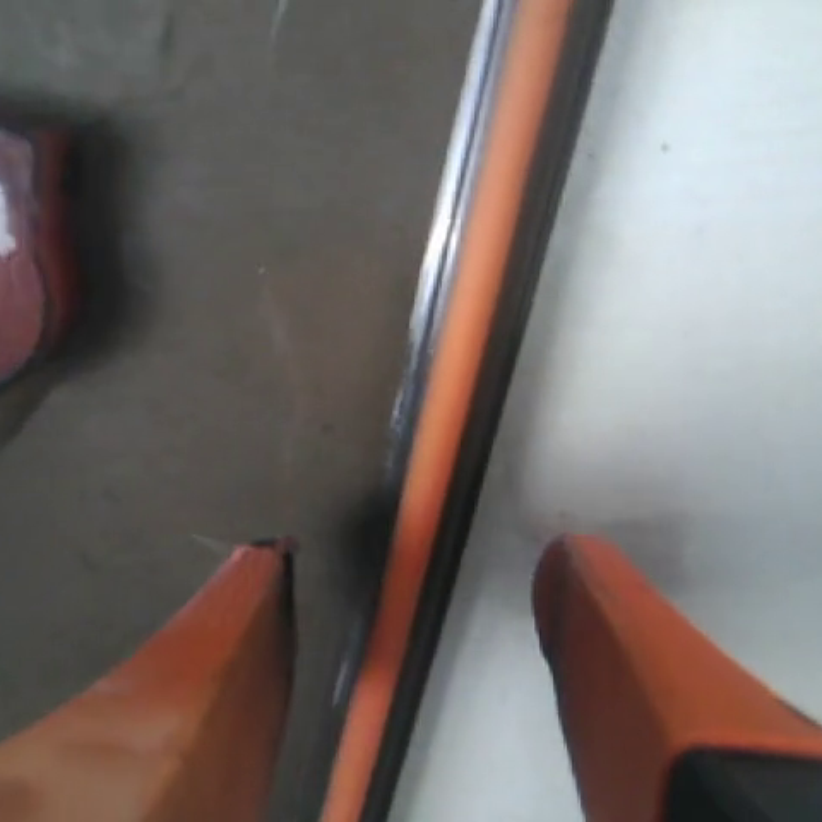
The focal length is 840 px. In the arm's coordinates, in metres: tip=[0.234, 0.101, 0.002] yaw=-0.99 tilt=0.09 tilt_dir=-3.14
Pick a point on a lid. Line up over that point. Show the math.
Lid: pixel (196, 257)
Going straight down, the gripper lands at: (430, 560)
Offset right in the image: about -0.036 m
Offset up in the image: about 0.044 m
Image right, in the arm's axes = (cos(yaw), sin(yaw)) = (cos(-0.99), sin(-0.99)) = (0.549, -0.836)
Image up, in the arm's axes = (-sin(yaw), cos(yaw)) = (0.836, 0.549)
Move = offset right * image right + offset up * image up = -0.036 * (0.549, -0.836) + 0.044 * (0.836, 0.549) = (0.017, 0.054) m
Goal = tip + move = (0.234, 0.101) + (0.017, 0.054) = (0.251, 0.155) m
Distance to move = sqrt(0.017^2 + 0.054^2) = 0.057 m
Lined up before the move (within 0.02 m)? 0.057 >= 0.02, so no
